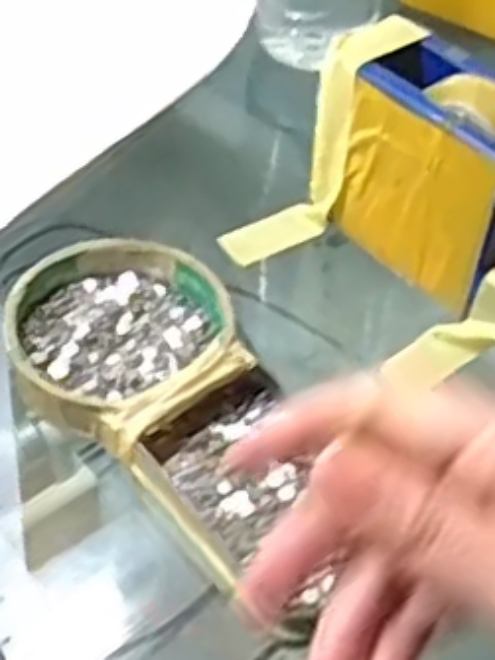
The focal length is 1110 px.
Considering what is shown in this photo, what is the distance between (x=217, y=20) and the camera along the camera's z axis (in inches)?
21.90

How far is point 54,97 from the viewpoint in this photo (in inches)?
20.70

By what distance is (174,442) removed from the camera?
1.292 ft

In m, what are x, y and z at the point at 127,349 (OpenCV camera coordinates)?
(-0.045, 0.007, 0.417)

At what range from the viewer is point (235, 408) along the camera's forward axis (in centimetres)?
40.5

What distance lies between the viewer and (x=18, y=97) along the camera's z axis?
52.8cm

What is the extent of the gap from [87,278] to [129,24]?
18.0 centimetres

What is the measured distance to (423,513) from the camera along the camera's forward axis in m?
0.26

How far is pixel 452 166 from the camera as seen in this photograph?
41.3 centimetres

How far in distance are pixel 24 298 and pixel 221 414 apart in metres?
0.09

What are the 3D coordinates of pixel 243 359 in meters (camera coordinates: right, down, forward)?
(-0.002, 0.010, 0.399)

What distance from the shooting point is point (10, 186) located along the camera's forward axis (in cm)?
48.5

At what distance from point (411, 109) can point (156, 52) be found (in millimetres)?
180

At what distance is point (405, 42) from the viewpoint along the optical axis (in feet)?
1.45

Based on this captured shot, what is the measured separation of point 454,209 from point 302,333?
234mm

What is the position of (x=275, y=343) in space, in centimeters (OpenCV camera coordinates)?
(1.6, 0.7, 65.1)
